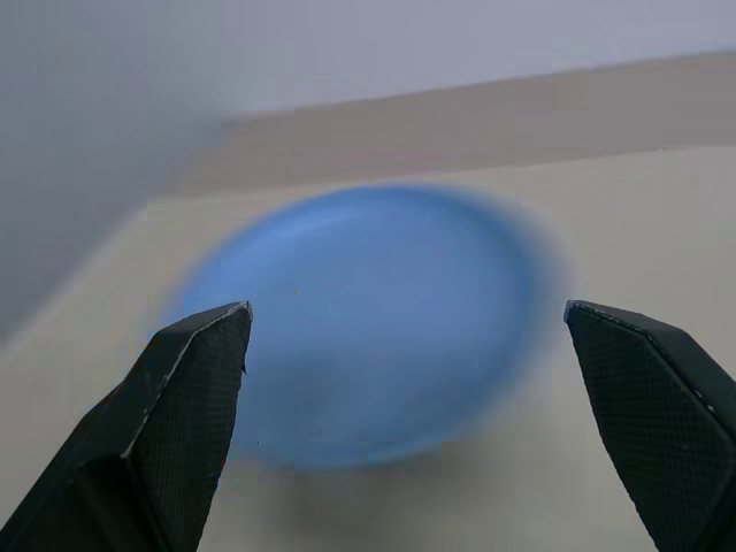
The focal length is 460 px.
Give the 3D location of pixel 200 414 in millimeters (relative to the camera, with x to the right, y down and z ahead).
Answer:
(-27, 22, 74)

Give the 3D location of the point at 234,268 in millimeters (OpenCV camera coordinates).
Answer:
(-83, -5, 284)

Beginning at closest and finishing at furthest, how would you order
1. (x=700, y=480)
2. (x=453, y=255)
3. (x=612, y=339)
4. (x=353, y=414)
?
1. (x=700, y=480)
2. (x=612, y=339)
3. (x=353, y=414)
4. (x=453, y=255)

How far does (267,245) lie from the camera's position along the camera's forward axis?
0.302m

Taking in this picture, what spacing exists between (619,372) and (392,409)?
0.113 meters

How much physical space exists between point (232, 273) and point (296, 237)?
0.050 meters

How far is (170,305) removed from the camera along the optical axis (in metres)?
0.284

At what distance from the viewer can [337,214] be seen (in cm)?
31.7

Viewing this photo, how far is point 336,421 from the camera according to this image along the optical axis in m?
0.184

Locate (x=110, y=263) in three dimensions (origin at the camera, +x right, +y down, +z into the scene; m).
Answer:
(-0.193, -0.010, 0.341)

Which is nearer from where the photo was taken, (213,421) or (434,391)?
(213,421)

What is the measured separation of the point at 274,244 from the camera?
303 millimetres

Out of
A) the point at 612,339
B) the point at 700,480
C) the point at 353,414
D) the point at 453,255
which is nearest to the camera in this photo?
the point at 700,480

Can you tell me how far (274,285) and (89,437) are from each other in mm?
214

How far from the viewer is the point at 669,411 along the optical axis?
0.068 meters

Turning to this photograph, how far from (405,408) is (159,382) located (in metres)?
0.131

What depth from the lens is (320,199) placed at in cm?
32.1

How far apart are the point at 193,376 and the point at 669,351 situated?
7.5 centimetres

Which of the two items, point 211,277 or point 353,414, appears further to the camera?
point 211,277

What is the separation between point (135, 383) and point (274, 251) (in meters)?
0.237

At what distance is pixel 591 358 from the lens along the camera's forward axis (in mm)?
92

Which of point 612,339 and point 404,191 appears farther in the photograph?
point 404,191

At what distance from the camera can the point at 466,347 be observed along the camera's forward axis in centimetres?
20.0
